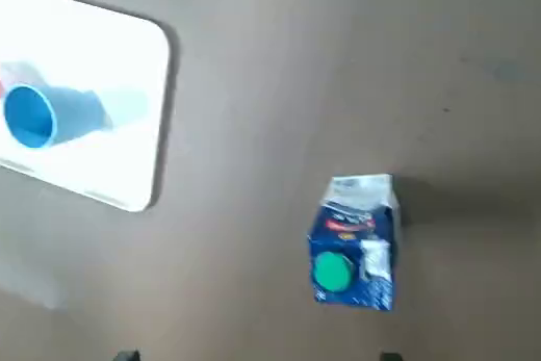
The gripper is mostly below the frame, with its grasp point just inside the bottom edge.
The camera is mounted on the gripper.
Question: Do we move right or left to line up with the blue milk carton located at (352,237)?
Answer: Right.

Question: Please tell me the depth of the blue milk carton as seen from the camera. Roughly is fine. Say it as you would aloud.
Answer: Thirty-one centimetres.

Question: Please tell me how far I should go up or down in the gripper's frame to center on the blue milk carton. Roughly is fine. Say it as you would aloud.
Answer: Up: two centimetres.

